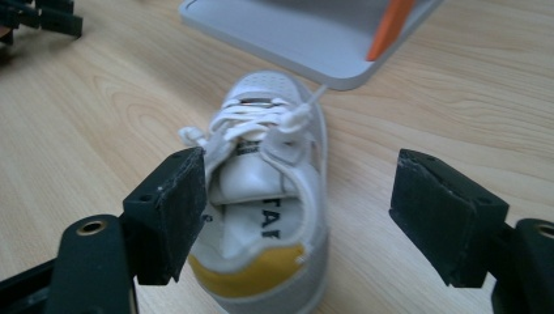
### Please estimate how far the surface at 455,71 lies from the shoe located at 268,196. A rough figure will do.
18 cm.

### Work out how far the shoe located at 268,196 is from the camera's viewpoint. A rough figure will do.
13 cm.

### Depth to the surface at 298,213, please. A rough figure will do.
13 cm.

